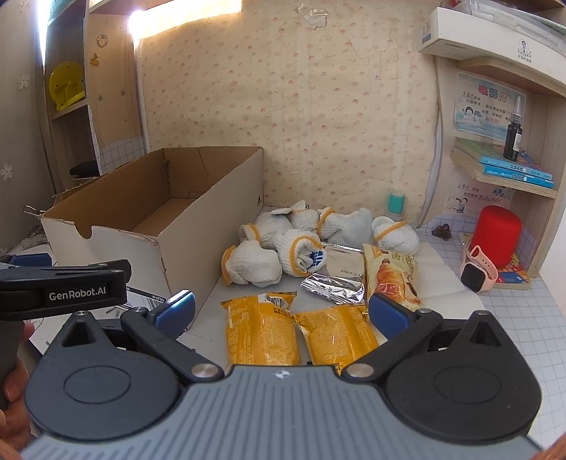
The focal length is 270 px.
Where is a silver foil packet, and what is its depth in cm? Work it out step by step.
Position in the image: (340, 291)
Edge pixels: (331, 301), (334, 276)
Apparent size = √((334 − 331)² + (301 − 276)²) = 25 px
Physical size ≈ 3.0 cm
Distance from the camera = focal length × physical size / apparent size = 270 × 3.0 / 25 = 32.4 cm
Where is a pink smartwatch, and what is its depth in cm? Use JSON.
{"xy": [478, 272], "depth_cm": 27.8}
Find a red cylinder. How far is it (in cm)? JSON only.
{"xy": [498, 227], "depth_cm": 28.2}
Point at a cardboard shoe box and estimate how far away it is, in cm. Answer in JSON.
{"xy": [169, 210], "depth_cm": 50.9}
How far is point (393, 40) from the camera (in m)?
0.30
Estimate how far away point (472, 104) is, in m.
0.30
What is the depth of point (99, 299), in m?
0.11
